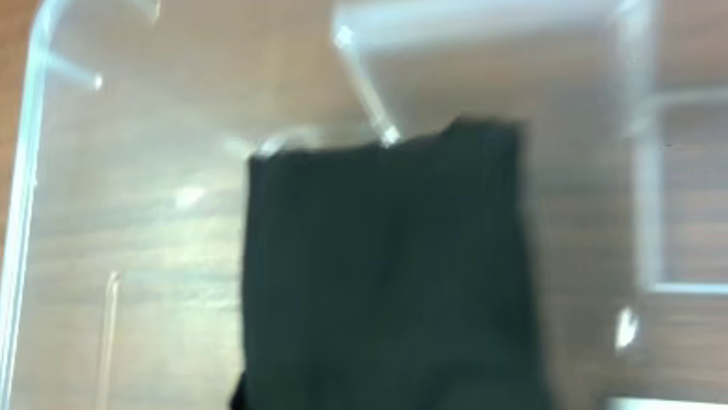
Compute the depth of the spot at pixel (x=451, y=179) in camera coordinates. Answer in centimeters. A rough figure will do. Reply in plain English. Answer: From where the picture was taken, the spot at pixel (x=451, y=179) is about 22 cm away.
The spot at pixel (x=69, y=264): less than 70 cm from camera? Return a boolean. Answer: True
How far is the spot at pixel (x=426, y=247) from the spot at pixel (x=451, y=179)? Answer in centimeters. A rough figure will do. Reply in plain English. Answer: The real-world distance between the spot at pixel (x=426, y=247) and the spot at pixel (x=451, y=179) is approximately 3 cm.
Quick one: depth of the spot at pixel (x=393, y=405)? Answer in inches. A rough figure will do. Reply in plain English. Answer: The spot at pixel (x=393, y=405) lies at roughly 8 in from the camera.
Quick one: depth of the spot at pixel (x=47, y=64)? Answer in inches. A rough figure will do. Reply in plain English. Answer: The estimated depth of the spot at pixel (x=47, y=64) from the camera is 7 in.
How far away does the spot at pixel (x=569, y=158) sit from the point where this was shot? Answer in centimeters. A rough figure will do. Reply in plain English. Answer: The distance from the camera to the spot at pixel (x=569, y=158) is 26 cm.
